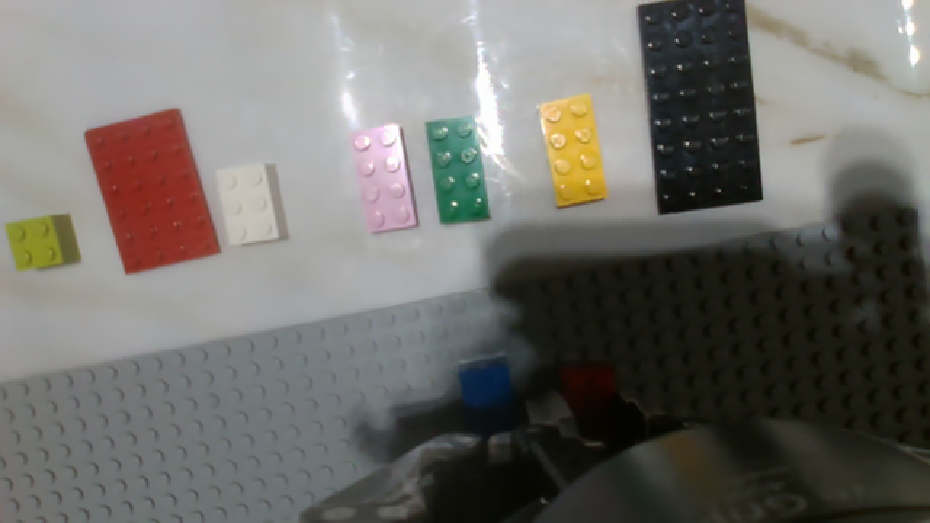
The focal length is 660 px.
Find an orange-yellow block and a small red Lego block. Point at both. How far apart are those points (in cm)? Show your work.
Orange-yellow block: pixel (567, 115), depth: about 20.2 cm
Small red Lego block: pixel (140, 147), depth: about 21.0 cm
Difference in the image plane: about 13.5 cm
Depth difference = 21.0 - 20.2 = 0.8 cm
Straight-line distance = sqrt(difference in the image plane^2 + depth difference^2) = sqrt(13.5^2 + 0.8^2) = 13.5 cm
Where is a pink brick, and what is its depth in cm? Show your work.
Pixel: (382, 172)
Edge pixels: (374, 128), (392, 228)
Span in the image = sqrt((392 - 374)^2 + (228 - 128)^2) = 102 px
True span: about 3.1 cm
Depth = focal length * true span / span in the image = 660 * 3.1 / 102 = 20.1 cm
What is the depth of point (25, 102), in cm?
21.1
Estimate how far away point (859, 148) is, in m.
0.205
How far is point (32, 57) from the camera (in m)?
0.209
